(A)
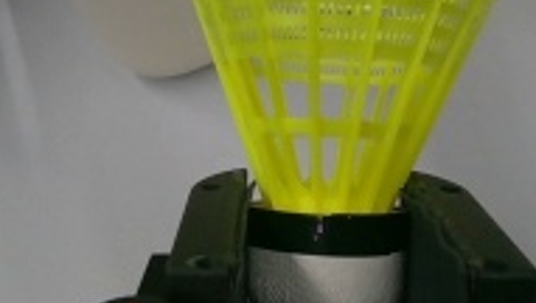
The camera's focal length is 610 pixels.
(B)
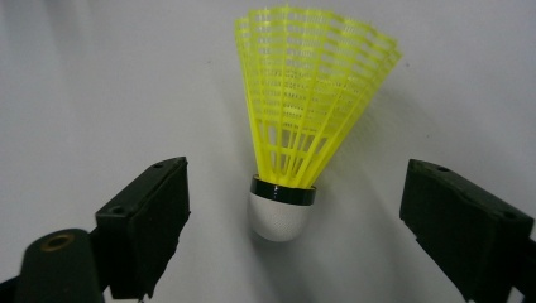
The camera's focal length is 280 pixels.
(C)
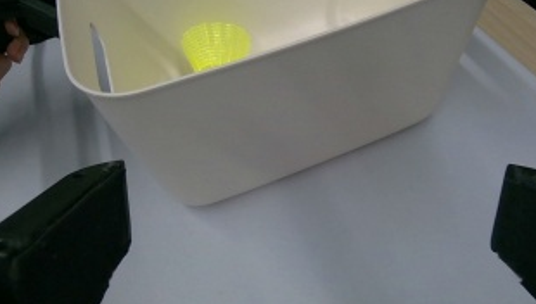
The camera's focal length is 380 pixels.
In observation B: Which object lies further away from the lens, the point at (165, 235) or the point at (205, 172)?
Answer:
point at (205, 172)
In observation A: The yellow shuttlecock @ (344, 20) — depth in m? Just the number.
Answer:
0.072
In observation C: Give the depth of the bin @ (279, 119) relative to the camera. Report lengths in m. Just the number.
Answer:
0.231
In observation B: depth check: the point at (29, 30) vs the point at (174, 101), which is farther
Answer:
point at (29, 30)
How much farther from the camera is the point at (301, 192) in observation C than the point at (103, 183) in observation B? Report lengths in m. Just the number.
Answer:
0.157
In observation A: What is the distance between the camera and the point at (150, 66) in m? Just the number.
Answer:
0.262
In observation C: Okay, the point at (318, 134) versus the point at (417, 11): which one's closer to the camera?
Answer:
point at (417, 11)
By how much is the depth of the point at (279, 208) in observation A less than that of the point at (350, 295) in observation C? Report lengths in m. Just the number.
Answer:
0.173
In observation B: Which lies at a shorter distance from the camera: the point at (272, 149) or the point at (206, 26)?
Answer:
point at (272, 149)
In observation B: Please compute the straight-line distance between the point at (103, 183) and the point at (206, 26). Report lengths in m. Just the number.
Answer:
0.107
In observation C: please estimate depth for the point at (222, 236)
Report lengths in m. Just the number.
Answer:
0.289
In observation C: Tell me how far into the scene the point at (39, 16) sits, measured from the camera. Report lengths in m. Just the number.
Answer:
0.266
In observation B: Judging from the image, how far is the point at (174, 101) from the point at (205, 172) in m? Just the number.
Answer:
0.046
